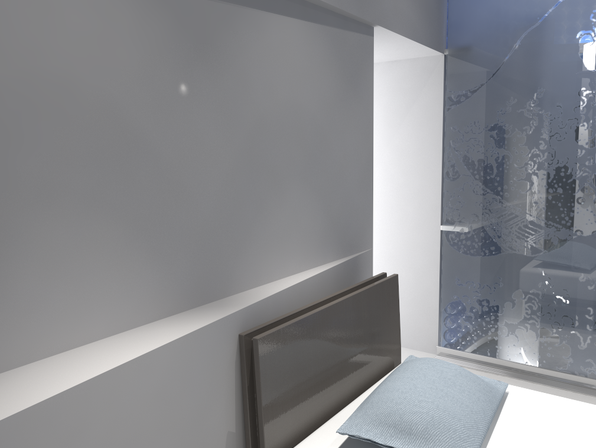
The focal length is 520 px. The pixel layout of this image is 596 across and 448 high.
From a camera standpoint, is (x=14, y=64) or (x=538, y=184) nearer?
(x=14, y=64)

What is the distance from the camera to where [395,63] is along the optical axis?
3.54 m

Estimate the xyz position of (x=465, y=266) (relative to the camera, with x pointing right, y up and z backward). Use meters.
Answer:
(1.09, -0.28, -3.40)

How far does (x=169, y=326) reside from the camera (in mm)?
1534

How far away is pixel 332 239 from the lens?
2.38 metres

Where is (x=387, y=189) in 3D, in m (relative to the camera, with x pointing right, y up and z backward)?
(0.63, 0.25, -3.68)

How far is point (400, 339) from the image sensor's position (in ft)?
8.20

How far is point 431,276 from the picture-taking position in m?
3.57

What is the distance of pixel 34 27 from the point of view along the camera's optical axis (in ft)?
4.04

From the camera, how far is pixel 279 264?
207 cm

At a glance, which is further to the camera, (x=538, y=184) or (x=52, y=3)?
(x=538, y=184)

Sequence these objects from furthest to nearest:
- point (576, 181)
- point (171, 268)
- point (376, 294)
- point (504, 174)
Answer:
1. point (504, 174)
2. point (576, 181)
3. point (376, 294)
4. point (171, 268)

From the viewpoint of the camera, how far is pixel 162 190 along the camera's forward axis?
1.57m

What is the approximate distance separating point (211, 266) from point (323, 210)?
0.70 metres

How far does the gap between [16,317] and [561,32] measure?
9.87 feet

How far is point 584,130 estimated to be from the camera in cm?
292

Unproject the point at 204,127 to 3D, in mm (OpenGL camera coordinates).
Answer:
(-303, 312, -1697)

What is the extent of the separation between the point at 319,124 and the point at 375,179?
156cm

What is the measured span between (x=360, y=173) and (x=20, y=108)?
1.64 metres

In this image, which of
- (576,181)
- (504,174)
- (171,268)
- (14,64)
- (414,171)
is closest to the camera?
(14,64)

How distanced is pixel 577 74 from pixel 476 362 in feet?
6.07

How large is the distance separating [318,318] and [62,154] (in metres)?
1.04

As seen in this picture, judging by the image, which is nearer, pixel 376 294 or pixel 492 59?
pixel 376 294
